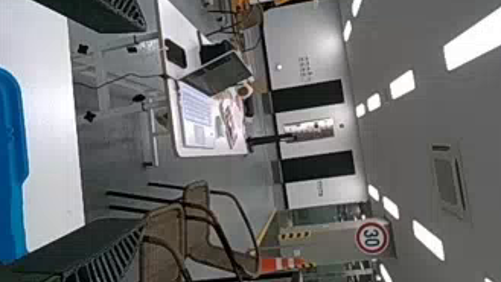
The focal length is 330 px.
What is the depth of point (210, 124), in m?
1.50
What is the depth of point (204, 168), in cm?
363.4
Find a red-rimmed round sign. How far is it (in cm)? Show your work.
Location: (372, 235)
Endpoints: (355, 237), (389, 237)
Size in pixels = 389 - 355 = 34 px
Physical size ≈ 46.3 cm
Distance from the camera = focal length · physical size / size in pixels = 330 · 46.3 / 34 = 449.4 cm
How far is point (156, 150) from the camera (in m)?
2.30
